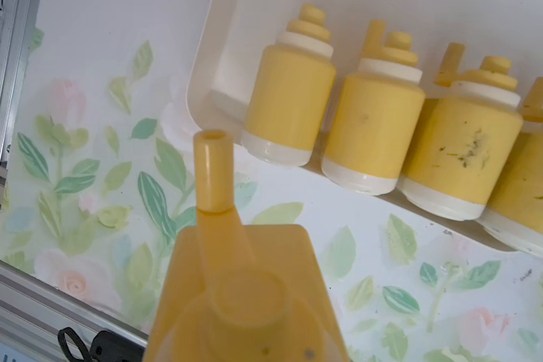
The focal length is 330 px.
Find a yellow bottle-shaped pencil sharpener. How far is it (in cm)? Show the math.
Position in the image: (297, 71)
Opposite edges: (257, 73), (329, 95)
Size in the image = sqrt((329 - 257)^2 + (95 - 73)^2) = 75 px
Actual size: about 4.4 cm
Depth = focal length * actual size / size in the image = 330 * 4.4 / 75 = 19.4 cm
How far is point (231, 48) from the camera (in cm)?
27.3
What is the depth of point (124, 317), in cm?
35.2
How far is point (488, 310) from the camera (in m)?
0.289
